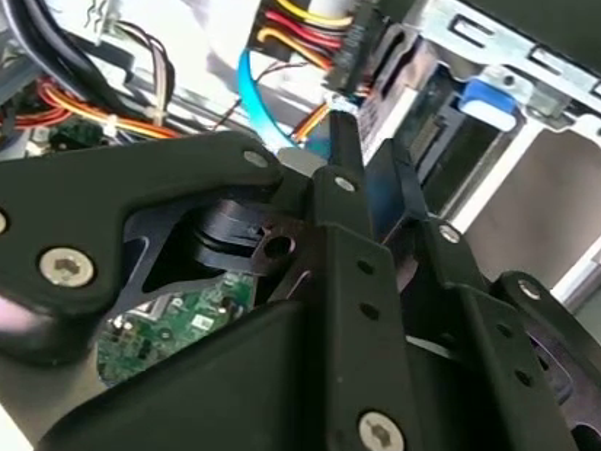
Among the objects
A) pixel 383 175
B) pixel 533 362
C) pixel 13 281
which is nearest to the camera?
pixel 13 281

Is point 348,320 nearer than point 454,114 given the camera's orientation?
Yes

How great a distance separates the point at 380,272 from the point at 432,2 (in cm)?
8.7

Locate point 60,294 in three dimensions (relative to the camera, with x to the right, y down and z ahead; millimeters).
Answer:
(-28, 8, 68)

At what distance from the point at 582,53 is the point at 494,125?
33 millimetres

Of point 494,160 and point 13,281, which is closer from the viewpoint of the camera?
point 13,281

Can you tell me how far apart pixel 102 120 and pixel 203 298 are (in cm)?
19.1

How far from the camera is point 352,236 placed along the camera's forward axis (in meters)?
0.099

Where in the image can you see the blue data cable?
(251, 96)

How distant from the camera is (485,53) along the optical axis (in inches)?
6.03

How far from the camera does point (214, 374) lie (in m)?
0.072

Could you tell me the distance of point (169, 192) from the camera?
3.67 inches

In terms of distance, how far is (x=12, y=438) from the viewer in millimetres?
65

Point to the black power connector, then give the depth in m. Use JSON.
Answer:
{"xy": [349, 50], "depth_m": 0.144}

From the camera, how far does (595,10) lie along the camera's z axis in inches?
5.54

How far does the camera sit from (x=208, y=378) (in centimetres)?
7.1

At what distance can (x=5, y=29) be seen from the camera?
248 millimetres

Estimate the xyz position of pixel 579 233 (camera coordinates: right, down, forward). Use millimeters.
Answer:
(108, 3, 219)

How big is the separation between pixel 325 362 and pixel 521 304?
0.058 metres
